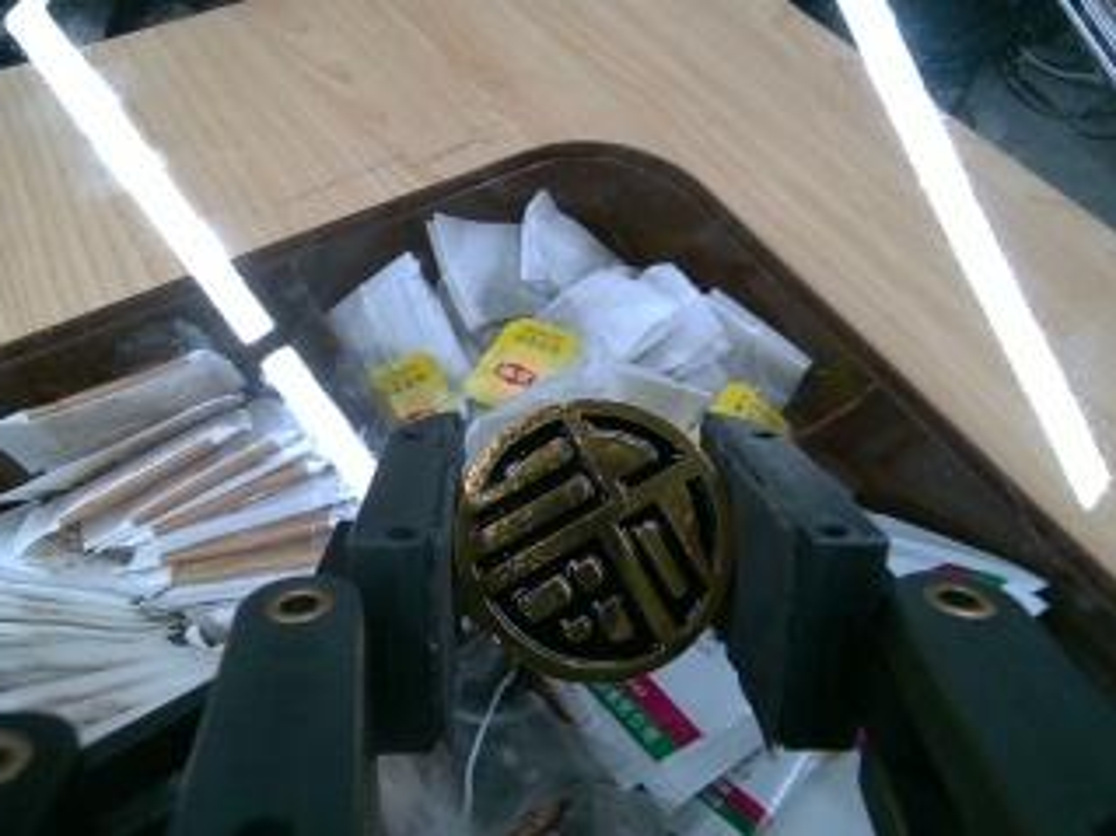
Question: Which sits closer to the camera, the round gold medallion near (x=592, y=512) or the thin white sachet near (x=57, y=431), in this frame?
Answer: round gold medallion

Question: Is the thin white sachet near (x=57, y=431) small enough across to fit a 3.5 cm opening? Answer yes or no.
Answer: yes

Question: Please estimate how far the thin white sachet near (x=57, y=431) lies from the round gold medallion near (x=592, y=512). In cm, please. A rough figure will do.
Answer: 18

